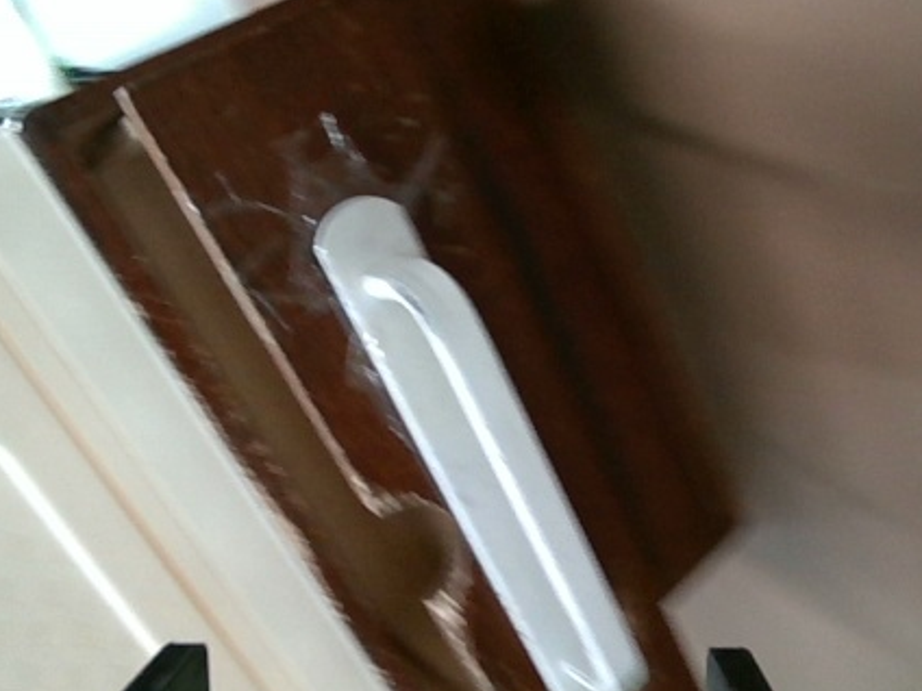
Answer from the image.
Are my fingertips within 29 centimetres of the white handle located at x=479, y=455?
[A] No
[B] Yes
B
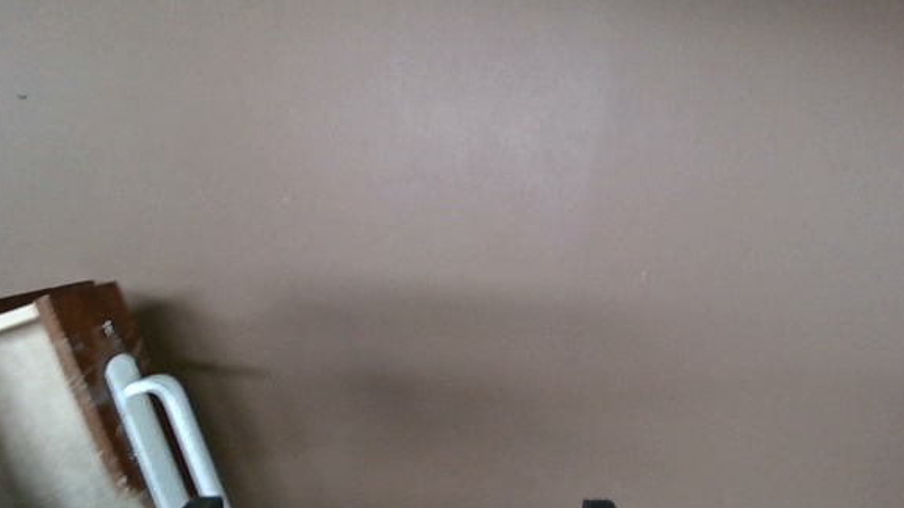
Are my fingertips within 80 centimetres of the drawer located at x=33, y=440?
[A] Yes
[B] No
A
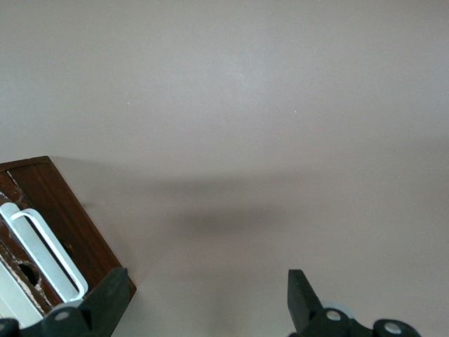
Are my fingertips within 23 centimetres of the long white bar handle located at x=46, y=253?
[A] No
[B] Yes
A
